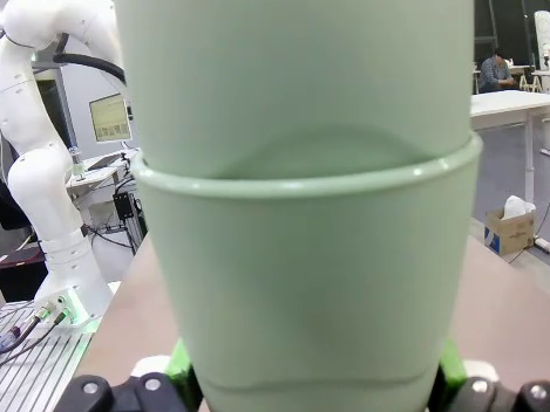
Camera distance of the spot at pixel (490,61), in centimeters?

521.4 cm

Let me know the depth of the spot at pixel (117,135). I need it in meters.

3.247 m

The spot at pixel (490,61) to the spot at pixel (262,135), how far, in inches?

249.7 in

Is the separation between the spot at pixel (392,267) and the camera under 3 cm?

No

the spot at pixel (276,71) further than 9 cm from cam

No

